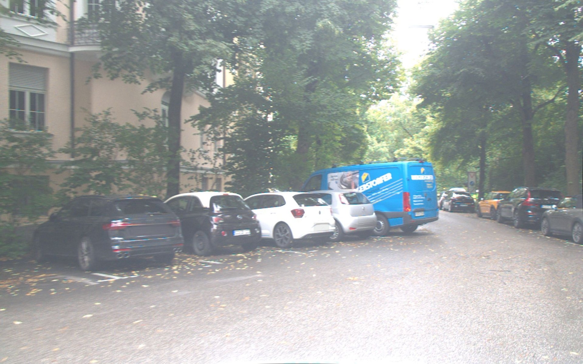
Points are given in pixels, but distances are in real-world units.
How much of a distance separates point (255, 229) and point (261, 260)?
155 cm

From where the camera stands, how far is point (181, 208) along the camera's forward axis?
376 inches

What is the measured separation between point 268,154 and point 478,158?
89.0 ft

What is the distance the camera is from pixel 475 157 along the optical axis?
134 ft

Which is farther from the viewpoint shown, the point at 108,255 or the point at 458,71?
the point at 458,71

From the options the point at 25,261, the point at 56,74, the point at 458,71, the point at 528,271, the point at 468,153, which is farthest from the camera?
the point at 468,153

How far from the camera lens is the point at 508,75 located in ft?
95.4

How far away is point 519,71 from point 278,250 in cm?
2392

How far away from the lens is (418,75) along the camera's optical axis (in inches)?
1209

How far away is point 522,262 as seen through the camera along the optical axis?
33.9 ft

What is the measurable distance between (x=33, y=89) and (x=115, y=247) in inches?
478

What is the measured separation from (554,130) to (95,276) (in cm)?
3369

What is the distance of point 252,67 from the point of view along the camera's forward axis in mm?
17291

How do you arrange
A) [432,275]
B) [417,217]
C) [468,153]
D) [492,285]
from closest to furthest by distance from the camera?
[492,285], [432,275], [417,217], [468,153]

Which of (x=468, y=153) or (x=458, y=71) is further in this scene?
(x=468, y=153)

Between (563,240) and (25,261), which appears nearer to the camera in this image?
(25,261)

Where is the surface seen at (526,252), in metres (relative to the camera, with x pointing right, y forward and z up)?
(5.66, 12.04, -1.72)

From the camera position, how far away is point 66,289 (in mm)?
7474

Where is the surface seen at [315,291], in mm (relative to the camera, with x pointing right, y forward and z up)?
(290, 7233, -1582)

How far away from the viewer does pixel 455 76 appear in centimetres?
2965

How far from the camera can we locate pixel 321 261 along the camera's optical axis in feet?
33.0

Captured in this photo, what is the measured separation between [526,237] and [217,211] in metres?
10.5

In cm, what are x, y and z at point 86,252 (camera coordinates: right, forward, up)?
(-402, 938, -133)
